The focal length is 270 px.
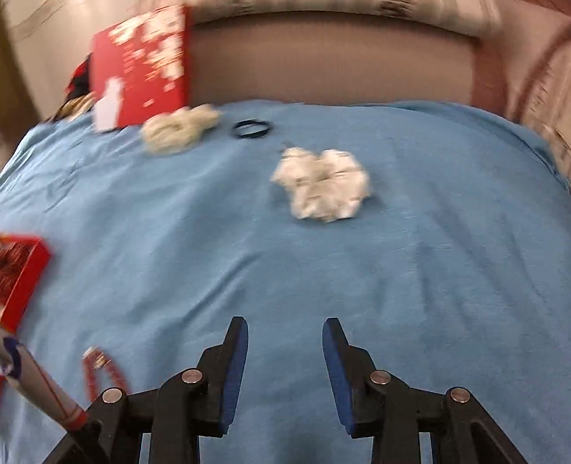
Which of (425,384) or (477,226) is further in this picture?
(477,226)

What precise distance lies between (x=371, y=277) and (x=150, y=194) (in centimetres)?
26.1

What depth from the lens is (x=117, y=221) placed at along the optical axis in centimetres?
27.5

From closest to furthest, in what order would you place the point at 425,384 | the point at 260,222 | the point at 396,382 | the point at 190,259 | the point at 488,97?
the point at 396,382
the point at 425,384
the point at 190,259
the point at 260,222
the point at 488,97

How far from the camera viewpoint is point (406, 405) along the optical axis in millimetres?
60

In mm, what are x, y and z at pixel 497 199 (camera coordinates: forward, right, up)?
(253, 255, 45)

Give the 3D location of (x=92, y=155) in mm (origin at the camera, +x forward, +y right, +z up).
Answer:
(398, -356, 151)

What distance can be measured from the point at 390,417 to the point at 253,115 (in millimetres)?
444

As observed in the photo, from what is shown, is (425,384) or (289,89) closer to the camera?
(425,384)

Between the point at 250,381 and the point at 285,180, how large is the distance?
17.7 cm

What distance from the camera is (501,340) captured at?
155mm

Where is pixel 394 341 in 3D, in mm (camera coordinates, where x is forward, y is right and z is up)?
(173, 79, -78)

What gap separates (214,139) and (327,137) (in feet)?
0.524

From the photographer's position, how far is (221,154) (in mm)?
336

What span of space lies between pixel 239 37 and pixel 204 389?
552mm

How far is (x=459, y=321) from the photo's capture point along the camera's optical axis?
0.173 meters

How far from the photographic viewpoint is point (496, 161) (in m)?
0.304

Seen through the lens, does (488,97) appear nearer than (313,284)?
No

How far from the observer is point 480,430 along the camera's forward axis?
1.79 inches

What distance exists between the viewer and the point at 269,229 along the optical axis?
25.3 centimetres

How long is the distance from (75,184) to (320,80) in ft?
1.530

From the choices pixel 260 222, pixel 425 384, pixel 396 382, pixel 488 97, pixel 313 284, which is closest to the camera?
pixel 396 382

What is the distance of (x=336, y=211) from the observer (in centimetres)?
24.4
